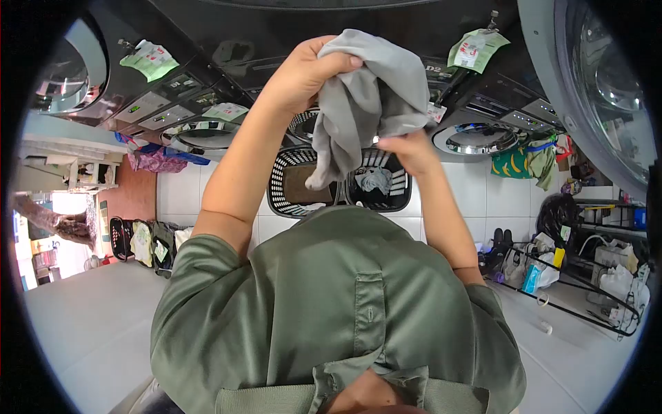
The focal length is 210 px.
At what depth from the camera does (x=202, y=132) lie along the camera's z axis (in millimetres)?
1049

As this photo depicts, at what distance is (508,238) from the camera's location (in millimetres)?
1301

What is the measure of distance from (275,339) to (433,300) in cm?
15.4

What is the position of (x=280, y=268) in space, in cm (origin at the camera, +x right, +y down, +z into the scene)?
(-5.7, 5.3, 19.6)

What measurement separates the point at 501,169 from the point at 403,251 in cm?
136.0

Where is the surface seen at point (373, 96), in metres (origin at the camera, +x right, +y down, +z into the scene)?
(0.041, -0.140, 0.224)

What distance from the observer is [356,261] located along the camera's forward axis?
22.8cm

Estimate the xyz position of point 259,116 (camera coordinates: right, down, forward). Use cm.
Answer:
(-8.4, -10.2, 19.4)

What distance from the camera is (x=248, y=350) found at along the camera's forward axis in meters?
0.130

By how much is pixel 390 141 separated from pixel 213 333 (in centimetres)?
28.5

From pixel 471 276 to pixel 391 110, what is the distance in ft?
0.970

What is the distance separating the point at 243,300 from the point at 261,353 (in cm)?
5.3

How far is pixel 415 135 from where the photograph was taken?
10.65 inches

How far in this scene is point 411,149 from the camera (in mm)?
268

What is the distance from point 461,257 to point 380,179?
1090 mm

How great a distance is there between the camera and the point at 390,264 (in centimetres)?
22.6

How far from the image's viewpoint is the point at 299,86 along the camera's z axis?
17.0cm

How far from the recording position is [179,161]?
55.64 inches
